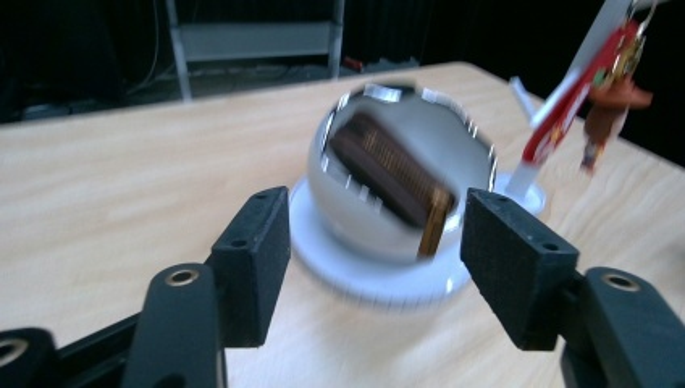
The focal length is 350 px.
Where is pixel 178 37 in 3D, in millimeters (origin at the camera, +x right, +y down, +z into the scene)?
(-667, -636, 1415)

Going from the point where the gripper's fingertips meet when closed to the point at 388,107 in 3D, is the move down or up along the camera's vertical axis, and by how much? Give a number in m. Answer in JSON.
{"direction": "up", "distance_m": 0.072}

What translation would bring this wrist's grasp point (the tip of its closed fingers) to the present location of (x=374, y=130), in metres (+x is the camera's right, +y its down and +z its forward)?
(0.008, -0.044, 0.086)

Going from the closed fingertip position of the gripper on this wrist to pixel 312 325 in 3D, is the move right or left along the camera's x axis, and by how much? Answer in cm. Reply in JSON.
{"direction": "left", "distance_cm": 3.0}

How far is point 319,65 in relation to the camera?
2.212m

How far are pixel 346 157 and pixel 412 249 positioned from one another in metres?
0.078

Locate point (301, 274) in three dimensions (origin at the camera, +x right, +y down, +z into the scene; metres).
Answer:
(-0.031, 0.060, 0.264)

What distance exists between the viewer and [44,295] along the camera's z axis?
0.227m

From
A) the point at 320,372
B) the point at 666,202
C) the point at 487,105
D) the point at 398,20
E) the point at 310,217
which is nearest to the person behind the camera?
the point at 320,372

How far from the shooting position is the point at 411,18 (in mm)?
2323

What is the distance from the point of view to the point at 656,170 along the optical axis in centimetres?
44.6

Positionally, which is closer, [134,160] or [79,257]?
[79,257]

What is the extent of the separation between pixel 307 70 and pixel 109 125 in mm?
1925

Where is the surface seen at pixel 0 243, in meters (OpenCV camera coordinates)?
(-0.248, 0.035, 0.253)

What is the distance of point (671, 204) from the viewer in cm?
39.1

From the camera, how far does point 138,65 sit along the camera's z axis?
1646mm

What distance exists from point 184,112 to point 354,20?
1.942 m

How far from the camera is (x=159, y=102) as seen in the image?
170.5cm

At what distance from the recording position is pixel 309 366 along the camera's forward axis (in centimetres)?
21.3

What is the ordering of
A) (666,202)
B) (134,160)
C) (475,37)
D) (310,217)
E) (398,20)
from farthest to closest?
(398,20)
(475,37)
(666,202)
(134,160)
(310,217)

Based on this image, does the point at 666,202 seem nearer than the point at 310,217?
No

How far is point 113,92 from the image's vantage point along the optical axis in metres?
1.379

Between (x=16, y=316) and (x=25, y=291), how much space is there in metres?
0.018

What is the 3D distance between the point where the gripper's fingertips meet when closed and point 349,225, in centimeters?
11.4

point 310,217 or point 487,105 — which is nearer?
point 310,217

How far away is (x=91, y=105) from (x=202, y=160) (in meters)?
1.657

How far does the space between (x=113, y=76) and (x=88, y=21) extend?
0.627 ft
